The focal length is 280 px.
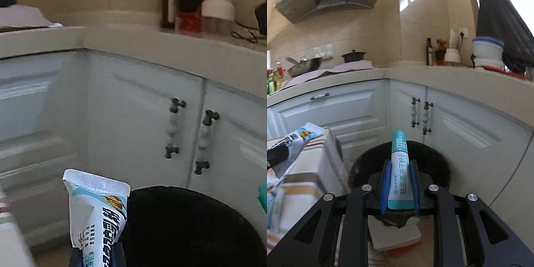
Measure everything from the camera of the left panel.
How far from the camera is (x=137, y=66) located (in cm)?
60.0

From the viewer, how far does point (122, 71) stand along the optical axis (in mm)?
646

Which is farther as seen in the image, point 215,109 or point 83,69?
point 83,69

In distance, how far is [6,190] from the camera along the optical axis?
2.438 ft

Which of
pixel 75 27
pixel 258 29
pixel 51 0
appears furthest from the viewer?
pixel 51 0

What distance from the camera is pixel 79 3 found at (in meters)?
0.95

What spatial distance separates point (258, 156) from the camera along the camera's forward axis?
0.41 m

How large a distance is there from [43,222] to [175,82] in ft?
2.09

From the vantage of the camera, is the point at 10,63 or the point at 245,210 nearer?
the point at 245,210

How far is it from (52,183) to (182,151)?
1.539 ft

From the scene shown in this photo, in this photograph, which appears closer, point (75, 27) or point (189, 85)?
point (189, 85)

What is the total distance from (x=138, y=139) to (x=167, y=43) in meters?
0.24

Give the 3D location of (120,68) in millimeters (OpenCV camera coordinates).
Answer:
(-27, -151, 650)

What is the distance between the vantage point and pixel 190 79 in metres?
0.49

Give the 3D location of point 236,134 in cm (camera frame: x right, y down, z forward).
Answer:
(16.6, -0.3, 43.6)

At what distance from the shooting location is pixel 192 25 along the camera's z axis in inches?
36.00

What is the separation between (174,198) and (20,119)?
459 millimetres

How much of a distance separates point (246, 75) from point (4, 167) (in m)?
0.65

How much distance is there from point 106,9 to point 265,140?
2.109 ft

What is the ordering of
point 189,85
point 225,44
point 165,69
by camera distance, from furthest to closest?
1. point 165,69
2. point 189,85
3. point 225,44

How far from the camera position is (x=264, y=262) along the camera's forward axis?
331mm

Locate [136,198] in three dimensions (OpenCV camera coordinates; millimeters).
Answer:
(5, 106, 452)

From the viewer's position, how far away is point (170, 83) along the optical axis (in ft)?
1.74
